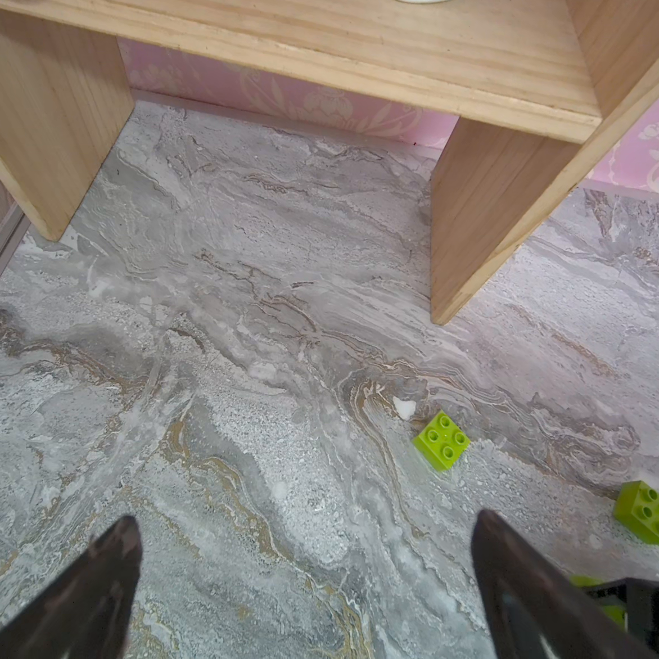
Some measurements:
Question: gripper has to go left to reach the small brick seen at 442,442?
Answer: Nope.

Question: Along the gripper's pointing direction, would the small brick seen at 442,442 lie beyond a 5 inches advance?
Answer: Yep.

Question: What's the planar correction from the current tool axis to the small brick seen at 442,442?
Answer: Right 4.3 inches, down 5.4 inches.

